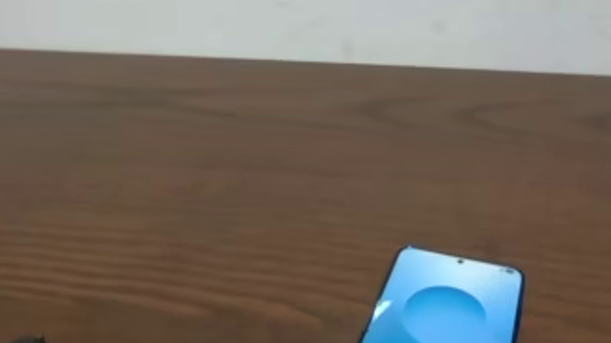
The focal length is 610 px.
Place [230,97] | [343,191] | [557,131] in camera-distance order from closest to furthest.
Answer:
[343,191]
[557,131]
[230,97]

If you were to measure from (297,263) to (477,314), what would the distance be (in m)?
0.110

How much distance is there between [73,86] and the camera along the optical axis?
1.923ft

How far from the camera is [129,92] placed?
1.873 ft

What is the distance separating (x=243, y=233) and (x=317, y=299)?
0.248 feet

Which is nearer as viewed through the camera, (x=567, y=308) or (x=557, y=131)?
(x=567, y=308)

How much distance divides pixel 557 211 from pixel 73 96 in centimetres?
42.9

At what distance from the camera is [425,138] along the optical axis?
0.484 m

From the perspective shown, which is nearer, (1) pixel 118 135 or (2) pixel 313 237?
(2) pixel 313 237

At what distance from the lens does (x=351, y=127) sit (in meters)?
0.503

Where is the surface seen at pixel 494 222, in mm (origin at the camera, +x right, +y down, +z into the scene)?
(125, 34, 389)

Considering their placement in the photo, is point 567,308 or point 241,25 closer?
point 567,308

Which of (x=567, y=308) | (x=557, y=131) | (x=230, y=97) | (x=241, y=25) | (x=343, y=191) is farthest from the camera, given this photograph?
(x=241, y=25)

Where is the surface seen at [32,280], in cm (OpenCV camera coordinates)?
(-15.6, 6.2, 36.3)

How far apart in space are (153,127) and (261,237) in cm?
17.8

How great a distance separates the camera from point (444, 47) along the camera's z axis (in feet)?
1.930

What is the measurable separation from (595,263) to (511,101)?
0.218m

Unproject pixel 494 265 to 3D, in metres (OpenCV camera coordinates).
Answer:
(0.109, 0.054, 0.340)

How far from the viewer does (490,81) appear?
1.883ft

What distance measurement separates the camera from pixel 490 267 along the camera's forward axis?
339 mm

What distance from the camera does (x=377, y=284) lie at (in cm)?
34.7

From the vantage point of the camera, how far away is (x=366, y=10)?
0.583 meters

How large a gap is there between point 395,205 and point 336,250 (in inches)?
2.42
